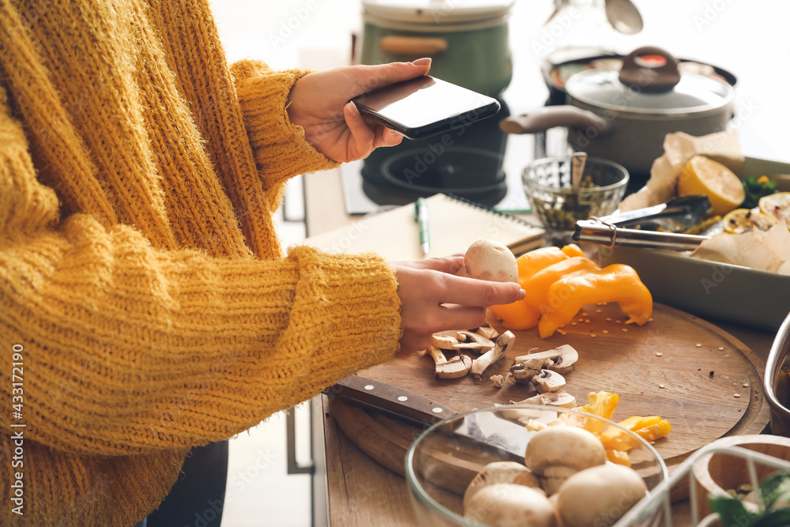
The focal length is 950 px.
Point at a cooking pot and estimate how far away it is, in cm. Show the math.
Position in the image: (633, 109)
Opposite edges: (500, 126), (734, 95)
Span in pixels = √((734 - 500)² + (126 - 95)²) = 236 px
True span ≈ 28.8 cm
Depth = focal length × true span / span in pixels = 950 × 28.8 / 236 = 115.9 cm
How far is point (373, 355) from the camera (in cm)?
74.2
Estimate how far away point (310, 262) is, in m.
0.737
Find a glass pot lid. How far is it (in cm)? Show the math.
Position in the image: (650, 86)
Opposite edges: (566, 83), (734, 91)
Span in pixels = √((734 - 566)² + (91 - 83)²) = 168 px
True span ≈ 20.6 cm
Depth = focal length × true span / span in pixels = 950 × 20.6 / 168 = 116.5 cm
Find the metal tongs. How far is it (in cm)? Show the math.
Position in the image: (648, 219)
Opposite edges: (573, 236), (709, 212)
Span in pixels = √((709 - 573)² + (236 - 212)²) = 138 px
True span ≈ 13.8 cm
Depth = focal length × true span / span in pixels = 950 × 13.8 / 138 = 95.0 cm
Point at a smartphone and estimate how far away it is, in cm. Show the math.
Position in the image: (424, 107)
Opposite edges: (356, 107), (498, 107)
Span in pixels = 498 - 356 = 142 px
True span ≈ 11.9 cm
Depth = focal length × true span / span in pixels = 950 × 11.9 / 142 = 79.6 cm
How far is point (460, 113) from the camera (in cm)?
76.9
